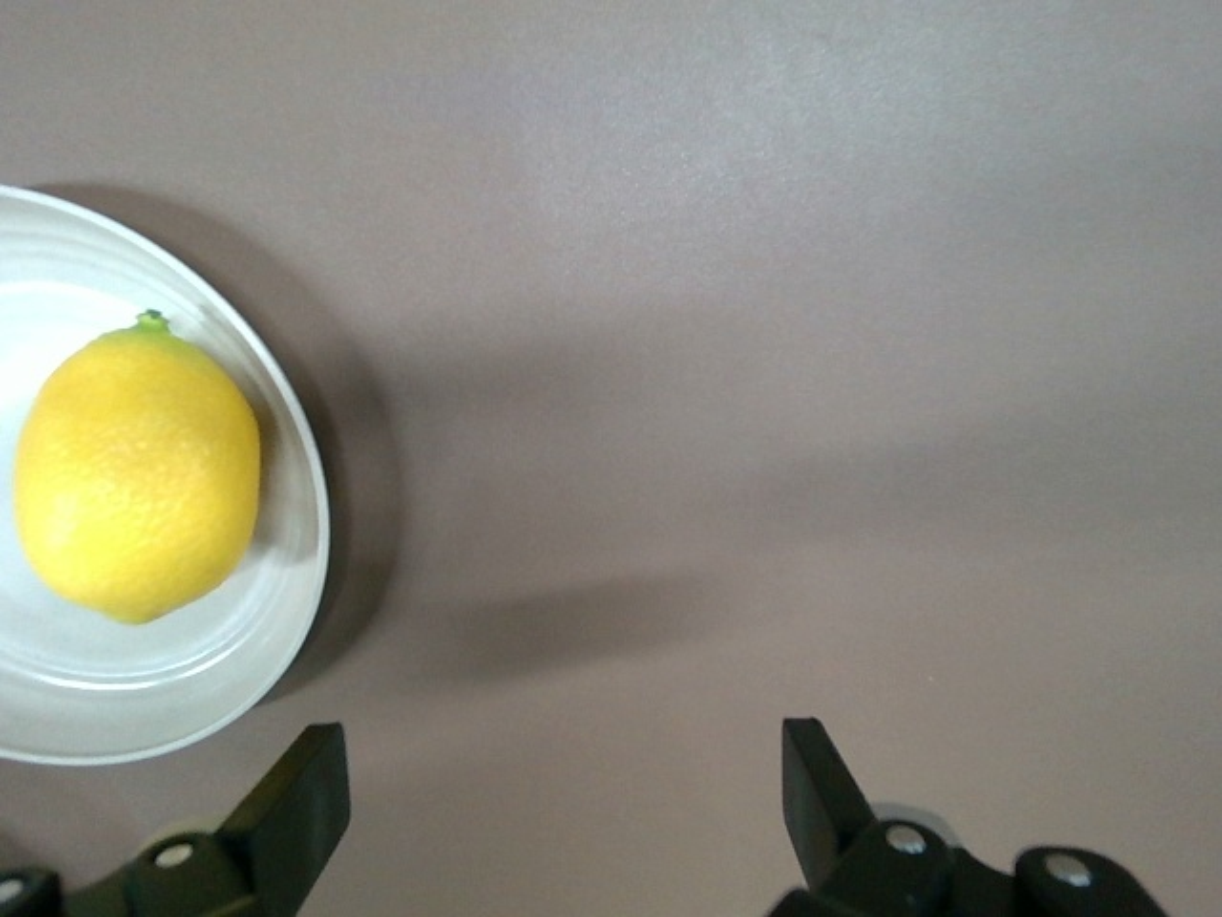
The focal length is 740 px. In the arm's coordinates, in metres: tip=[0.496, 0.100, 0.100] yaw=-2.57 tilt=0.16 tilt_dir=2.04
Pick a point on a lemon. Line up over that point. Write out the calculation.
Lemon: at (138, 447)
Going straight down, the gripper lands at: (587, 543)
Error right in the image ~ -0.118 m
Error up in the image ~ 0.052 m
Image right, in the arm's axes = (cos(yaw), sin(yaw)) = (cos(-2.57), sin(-2.57)) = (-0.841, -0.541)
Image up, in the arm's axes = (-sin(yaw), cos(yaw)) = (0.541, -0.841)
Move = error right * image right + error up * image up = -0.118 * (-0.841, -0.541) + 0.052 * (0.541, -0.841) = (0.127, 0.020) m
Goal = tip + move = (0.496, 0.100) + (0.127, 0.020) = (0.623, 0.120) m
Distance to move = sqrt(0.127**2 + 0.020**2) = 0.129 m
Lined up already (within 0.02 m)? 0.129 >= 0.02, so no
